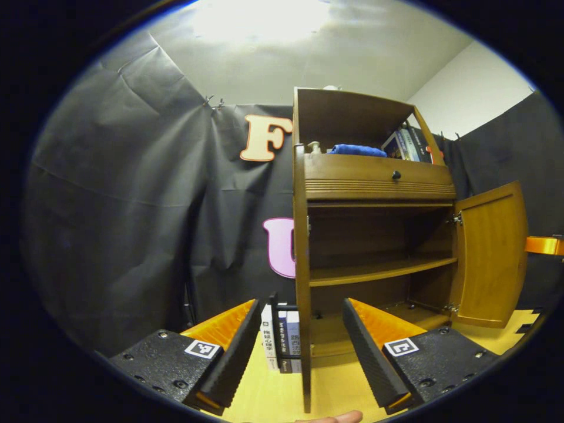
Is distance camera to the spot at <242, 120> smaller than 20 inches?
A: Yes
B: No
B
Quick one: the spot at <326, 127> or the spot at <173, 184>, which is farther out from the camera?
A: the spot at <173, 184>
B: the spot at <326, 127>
B
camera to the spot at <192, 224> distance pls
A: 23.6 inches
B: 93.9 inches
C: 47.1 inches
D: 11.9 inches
A
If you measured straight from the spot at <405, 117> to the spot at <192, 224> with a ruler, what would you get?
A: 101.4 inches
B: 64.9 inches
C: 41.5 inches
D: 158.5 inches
C
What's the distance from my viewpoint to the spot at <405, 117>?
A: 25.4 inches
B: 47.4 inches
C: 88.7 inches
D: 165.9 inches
A
